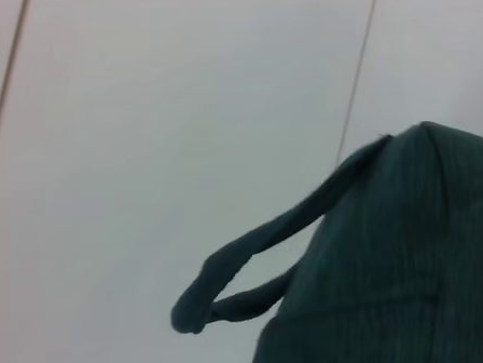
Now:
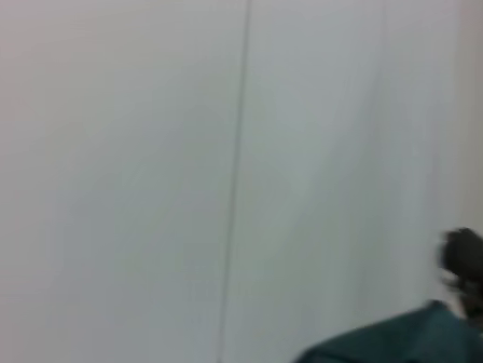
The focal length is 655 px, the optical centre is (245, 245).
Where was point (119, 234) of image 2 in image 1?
[220, 153]
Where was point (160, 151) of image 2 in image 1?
[270, 74]
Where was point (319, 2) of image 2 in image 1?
out of view
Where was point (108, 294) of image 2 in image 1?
[203, 211]
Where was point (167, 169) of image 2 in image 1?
[276, 93]
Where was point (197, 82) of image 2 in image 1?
[318, 7]
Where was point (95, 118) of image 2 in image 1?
[210, 29]
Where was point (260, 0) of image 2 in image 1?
out of view
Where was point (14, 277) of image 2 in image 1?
[115, 177]
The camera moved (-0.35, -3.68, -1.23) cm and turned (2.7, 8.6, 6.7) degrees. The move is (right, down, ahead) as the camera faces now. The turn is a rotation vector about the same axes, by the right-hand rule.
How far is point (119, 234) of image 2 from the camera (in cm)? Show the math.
In image 1: (220, 153)
Lens distortion: small
Corrected for the turn = (220, 153) rotated by (-2.7, -8.6, -6.7) degrees = (112, 192)
Shift in y = 192 - 234 = -42 px
Pixels from centre = 192 - 245 = -53 px
Depth = (focal length * move down - pixels from centre * move ahead) / shift = (655 * (-3.68) - (-53) * (-1.23)) / (-42) = (-2410.4 - 65.19) / (-42) = -2475.59 / (-42) = 58.9 cm
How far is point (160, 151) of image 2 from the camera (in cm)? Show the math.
In image 1: (270, 74)
Lens distortion: small
Corrected for the turn = (270, 74) rotated by (-2.7, -8.6, -6.7) degrees = (154, 109)
Shift in y = 109 - 151 = -42 px
Pixels from centre = 109 - 245 = -136 px
Depth = (focal length * move down - pixels from centre * move ahead) / shift = (655 * (-3.68) - (-136) * (-1.23)) / (-42) = (-2410.4 - 167.28) / (-42) = -2577.68 / (-42) = 61.4 cm
